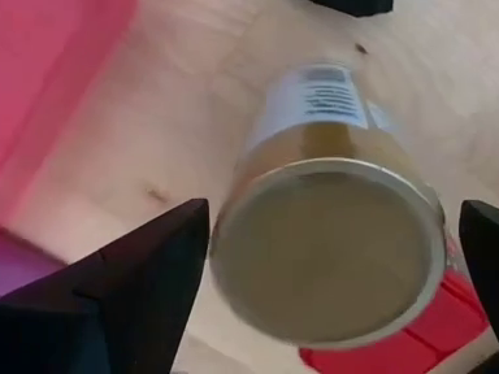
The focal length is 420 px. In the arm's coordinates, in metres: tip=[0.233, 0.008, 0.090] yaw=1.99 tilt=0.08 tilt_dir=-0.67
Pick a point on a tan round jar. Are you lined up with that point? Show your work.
Tan round jar: at (324, 247)
Where the gripper would land: (335, 213)
Gap right in the picture ≈ -0.003 m
Gap up in the picture ≈ -0.003 m
Picture right, in the arm's axes = (cos(yaw), sin(yaw)) = (cos(1.99), sin(1.99)) = (-0.407, 0.913)
Picture up, in the arm's axes = (-sin(yaw), cos(yaw)) = (-0.913, -0.407)
Move = gap right * picture right + gap up * picture up = -0.003 * (-0.407, 0.913) + (-0.003) * (-0.913, -0.407) = (0.004, -0.002) m
Target = tip + move = (0.233, 0.008) + (0.004, -0.002) = (0.237, 0.006) m
Length of the move = sqrt(0.004^2 + (-0.002)^2) = 0.004 m
Lined up (within 0.02 m)? 0.004 < 0.02, so yes
